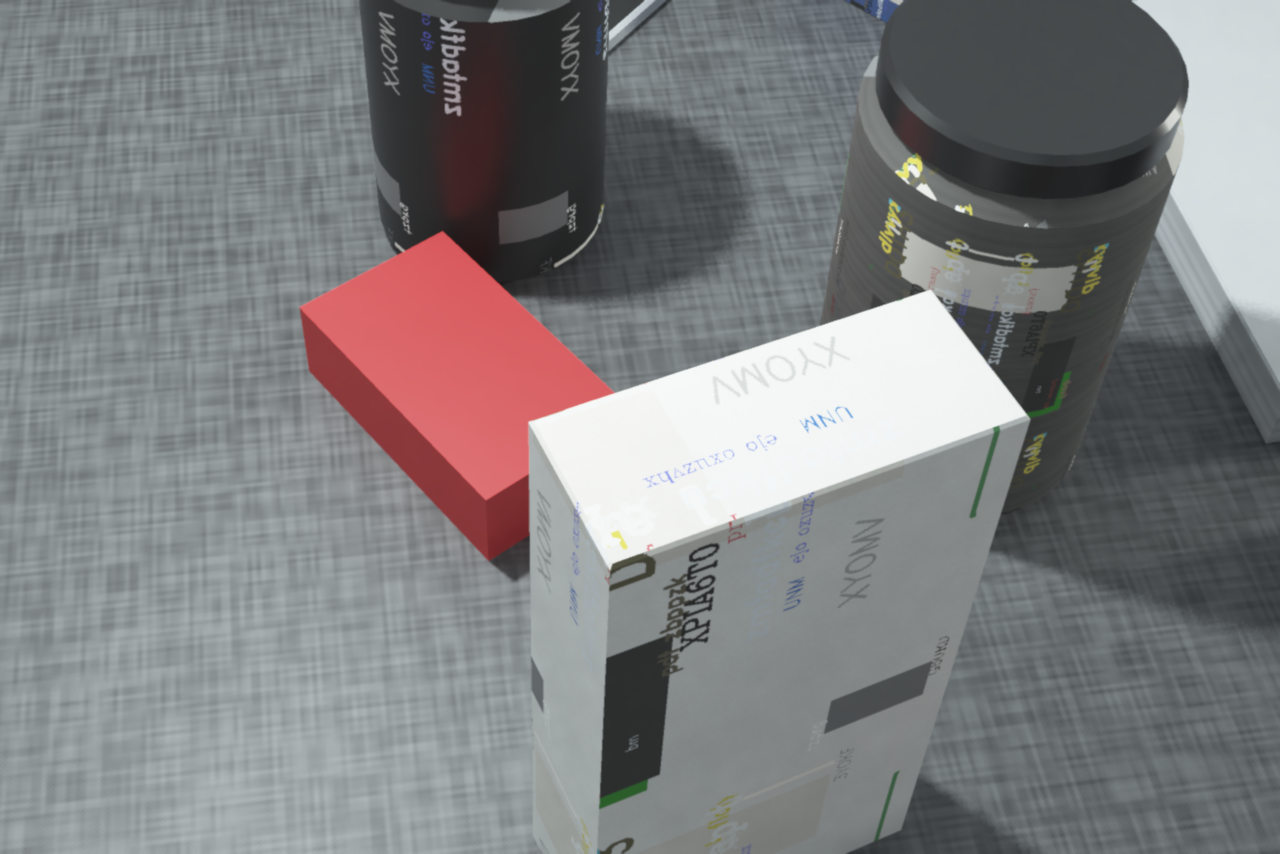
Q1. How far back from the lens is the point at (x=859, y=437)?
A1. 36.6 centimetres

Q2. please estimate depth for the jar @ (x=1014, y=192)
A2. 47.0 centimetres

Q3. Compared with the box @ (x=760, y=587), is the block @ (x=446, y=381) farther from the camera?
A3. Yes

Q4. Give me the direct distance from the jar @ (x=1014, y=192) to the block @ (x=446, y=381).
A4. 18.7 centimetres

